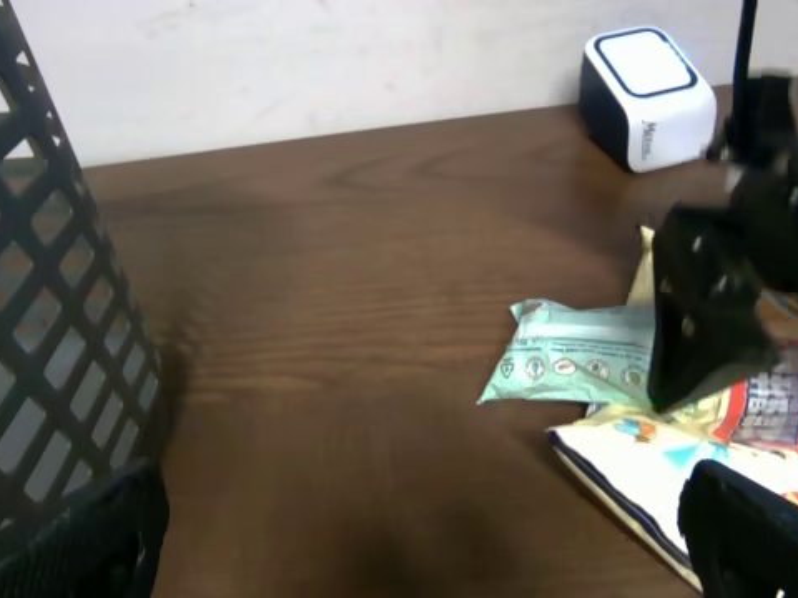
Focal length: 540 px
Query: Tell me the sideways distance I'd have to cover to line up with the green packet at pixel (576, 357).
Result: Right by 0.08 m
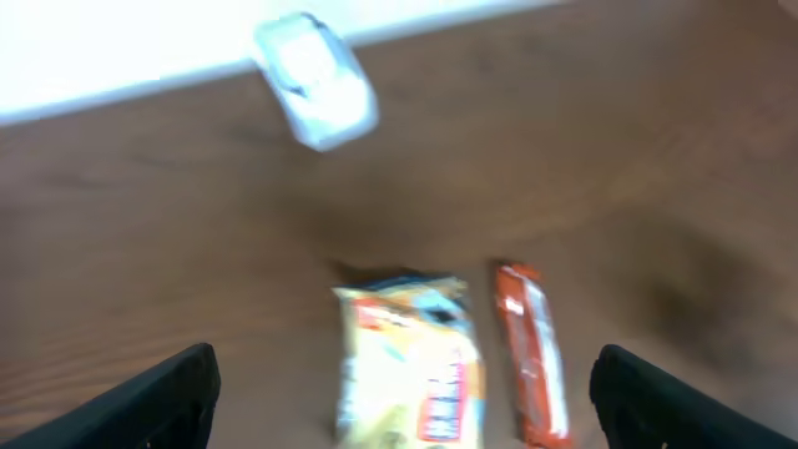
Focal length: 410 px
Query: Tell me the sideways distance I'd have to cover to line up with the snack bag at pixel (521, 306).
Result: Right by 0.12 m
